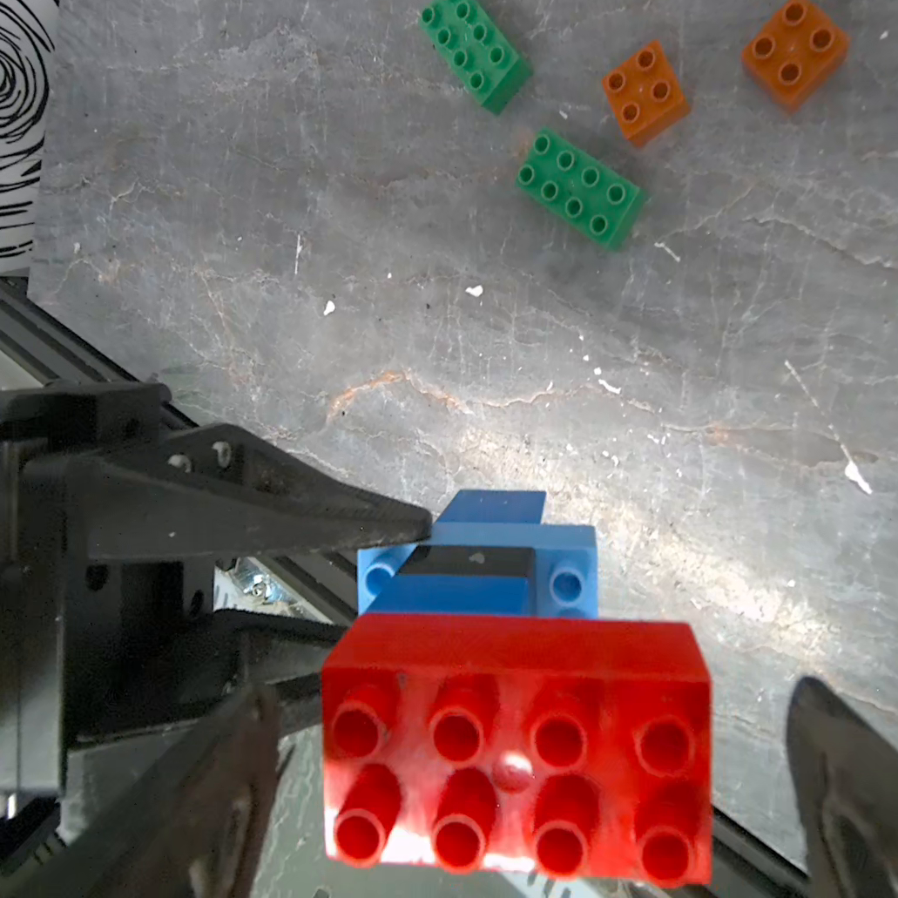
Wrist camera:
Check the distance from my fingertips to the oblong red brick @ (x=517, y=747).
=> 0.7 centimetres
